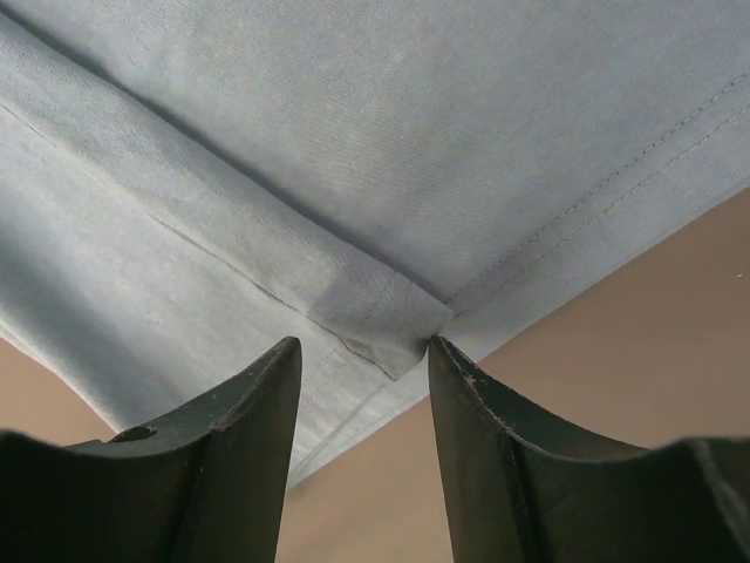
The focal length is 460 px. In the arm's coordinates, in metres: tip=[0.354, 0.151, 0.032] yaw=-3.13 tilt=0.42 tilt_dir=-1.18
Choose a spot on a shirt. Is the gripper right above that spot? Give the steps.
Shirt: at (388, 316)
Going straight down, the gripper lands at: (369, 327)
Offset right in the image ~ 0.007 m
Offset up in the image ~ 0.005 m
Image right, in the arm's axes = (cos(yaw), sin(yaw)) = (cos(-3.13), sin(-3.13)) = (-1.000, -0.012)
Image up, in the arm's axes = (-sin(yaw), cos(yaw)) = (0.012, -1.000)
Move = offset right * image right + offset up * image up = 0.007 * (-1.000, -0.012) + 0.005 * (0.012, -1.000) = (-0.007, -0.005) m
Target = tip + move = (0.354, 0.151) + (-0.007, -0.005) = (0.347, 0.146) m
Length of the move = sqrt((-0.007)**2 + (-0.005)**2) = 0.009 m
Lined up (within 0.02 m)? 0.009 < 0.02, so yes
